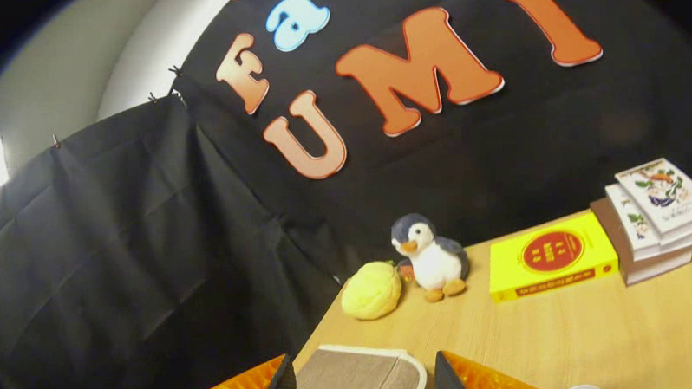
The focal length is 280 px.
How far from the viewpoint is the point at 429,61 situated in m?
0.62

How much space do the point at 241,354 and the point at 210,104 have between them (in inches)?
48.72

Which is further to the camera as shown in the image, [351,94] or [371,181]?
[371,181]

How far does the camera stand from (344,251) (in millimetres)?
1167

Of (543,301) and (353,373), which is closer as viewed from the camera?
(353,373)

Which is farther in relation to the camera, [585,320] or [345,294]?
[345,294]

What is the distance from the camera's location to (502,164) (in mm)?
652

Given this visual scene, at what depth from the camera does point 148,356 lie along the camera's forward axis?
0.69 m

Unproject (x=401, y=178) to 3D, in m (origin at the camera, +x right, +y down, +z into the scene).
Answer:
(0.166, -0.060, 0.844)

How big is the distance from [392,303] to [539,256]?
37.3 cm

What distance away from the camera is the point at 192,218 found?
1.06 metres

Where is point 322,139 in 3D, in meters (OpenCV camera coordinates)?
(-0.079, -0.212, 0.926)

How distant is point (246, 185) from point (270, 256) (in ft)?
1.21

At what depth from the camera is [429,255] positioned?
1.963 ft

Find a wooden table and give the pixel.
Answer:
[619,343]

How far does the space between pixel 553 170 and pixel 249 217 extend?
111.8 centimetres

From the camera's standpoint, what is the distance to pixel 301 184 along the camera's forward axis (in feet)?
3.57

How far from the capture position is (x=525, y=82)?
524 mm
